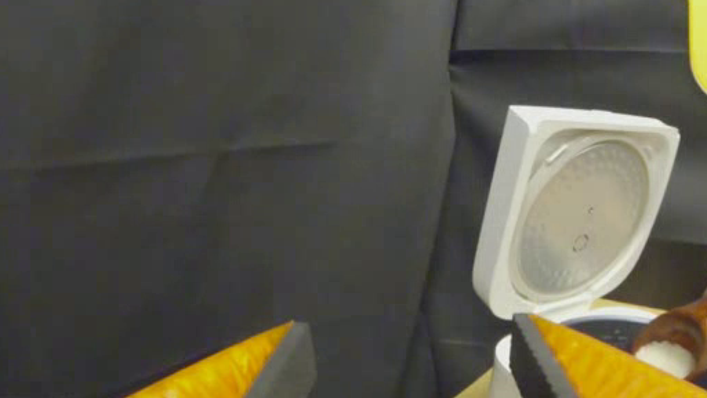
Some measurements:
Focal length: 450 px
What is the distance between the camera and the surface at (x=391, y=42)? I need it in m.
0.840 m
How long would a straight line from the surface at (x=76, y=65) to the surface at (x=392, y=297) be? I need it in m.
0.801 m
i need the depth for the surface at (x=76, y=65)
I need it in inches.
17.5 in
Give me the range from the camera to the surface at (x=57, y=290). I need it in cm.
48.6 cm
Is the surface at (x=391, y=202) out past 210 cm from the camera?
no
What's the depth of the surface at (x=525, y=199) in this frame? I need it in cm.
38.9 cm
